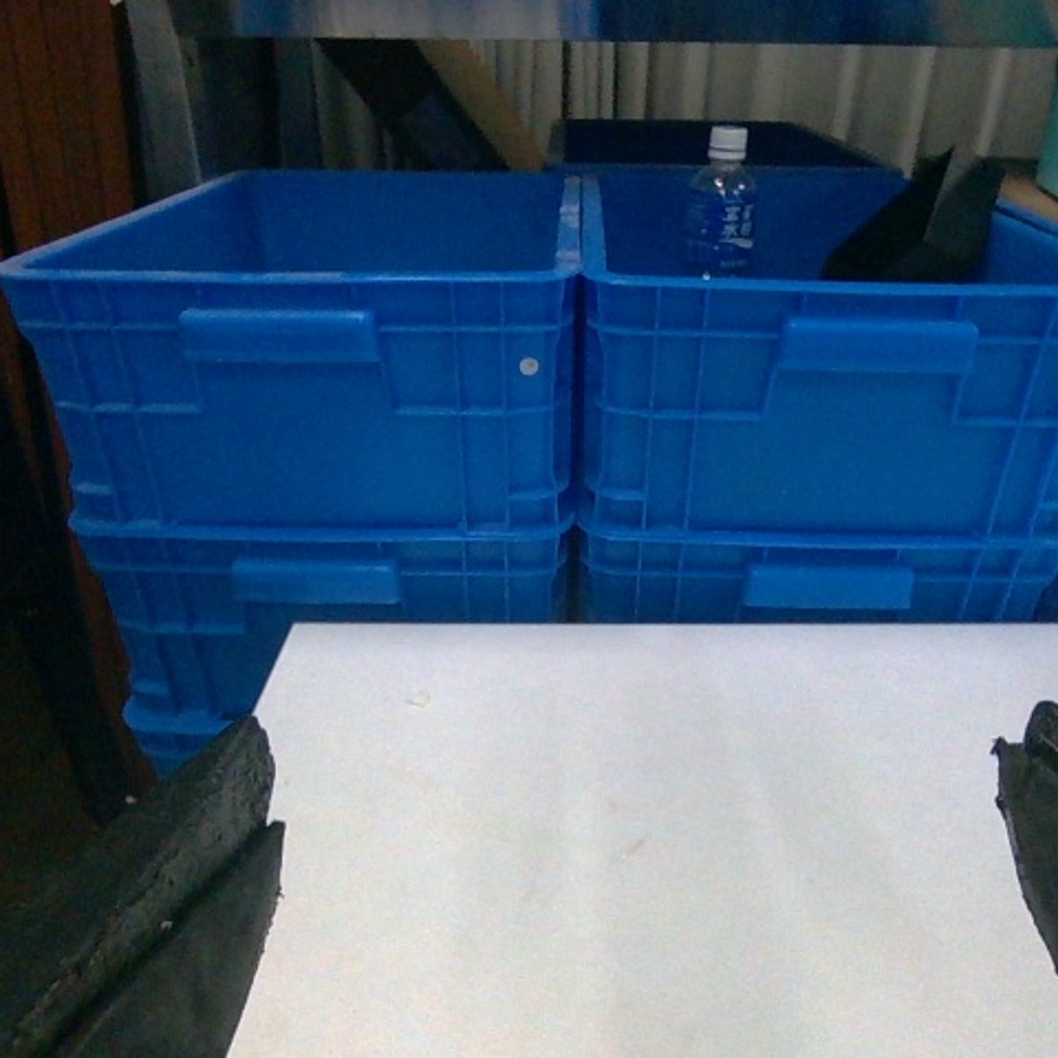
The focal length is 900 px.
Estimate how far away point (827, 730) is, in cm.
47.6
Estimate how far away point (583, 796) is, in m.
0.434
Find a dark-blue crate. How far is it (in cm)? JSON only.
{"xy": [272, 347], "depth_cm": 46.6}
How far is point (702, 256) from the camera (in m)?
0.784
